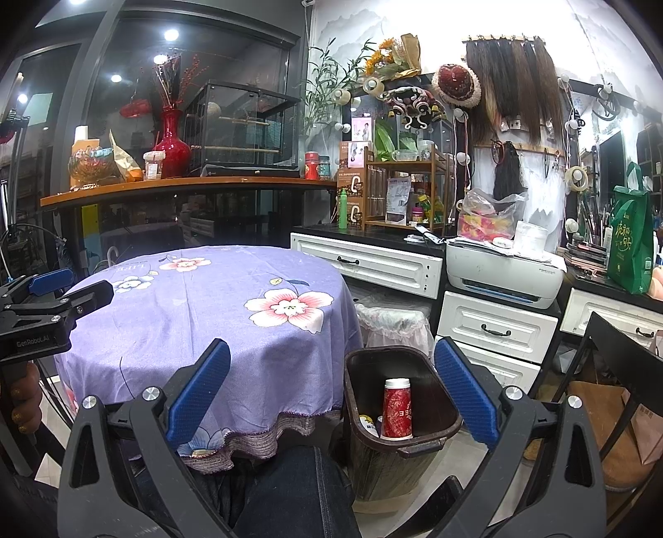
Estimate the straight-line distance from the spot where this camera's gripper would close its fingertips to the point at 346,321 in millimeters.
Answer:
433

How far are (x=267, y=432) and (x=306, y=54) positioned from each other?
2190 millimetres

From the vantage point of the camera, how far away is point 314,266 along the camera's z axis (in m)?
0.707

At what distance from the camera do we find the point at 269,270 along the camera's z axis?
2.189 ft

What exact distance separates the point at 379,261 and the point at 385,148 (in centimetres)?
54.6

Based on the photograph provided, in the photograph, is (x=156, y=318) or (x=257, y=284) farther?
(x=257, y=284)

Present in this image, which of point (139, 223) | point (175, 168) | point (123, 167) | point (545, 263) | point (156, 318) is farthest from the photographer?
point (139, 223)

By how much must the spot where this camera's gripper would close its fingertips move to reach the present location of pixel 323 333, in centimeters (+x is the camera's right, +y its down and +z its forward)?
(-1.4, 7.3, 28.4)

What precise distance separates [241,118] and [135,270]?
40.34 inches

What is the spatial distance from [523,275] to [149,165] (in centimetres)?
136.6

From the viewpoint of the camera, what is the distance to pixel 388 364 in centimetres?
61.3

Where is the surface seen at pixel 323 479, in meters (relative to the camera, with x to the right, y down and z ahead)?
(-0.012, 0.332, 0.296)

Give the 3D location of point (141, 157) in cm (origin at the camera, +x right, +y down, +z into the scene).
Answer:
(-123.4, -72.2, 119.4)

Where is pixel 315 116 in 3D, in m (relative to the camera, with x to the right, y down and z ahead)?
(-0.104, -1.037, 1.516)

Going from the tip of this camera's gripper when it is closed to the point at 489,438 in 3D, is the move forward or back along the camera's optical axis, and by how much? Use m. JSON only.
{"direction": "back", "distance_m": 0.074}

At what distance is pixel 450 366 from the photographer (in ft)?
0.319

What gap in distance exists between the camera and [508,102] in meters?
0.752

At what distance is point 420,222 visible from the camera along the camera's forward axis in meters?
1.132

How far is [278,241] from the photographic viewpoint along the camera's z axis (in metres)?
1.960

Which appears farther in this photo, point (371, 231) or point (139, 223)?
point (139, 223)

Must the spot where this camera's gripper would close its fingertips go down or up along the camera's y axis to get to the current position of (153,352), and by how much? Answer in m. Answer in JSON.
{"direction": "down", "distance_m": 0.078}

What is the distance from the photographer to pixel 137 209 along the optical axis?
5.456ft

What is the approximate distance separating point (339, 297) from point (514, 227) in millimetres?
752

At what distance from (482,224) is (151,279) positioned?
1.029m

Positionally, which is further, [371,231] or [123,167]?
[371,231]

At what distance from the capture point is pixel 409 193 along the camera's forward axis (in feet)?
3.537

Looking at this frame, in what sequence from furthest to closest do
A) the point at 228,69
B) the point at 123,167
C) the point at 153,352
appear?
the point at 228,69 > the point at 123,167 > the point at 153,352
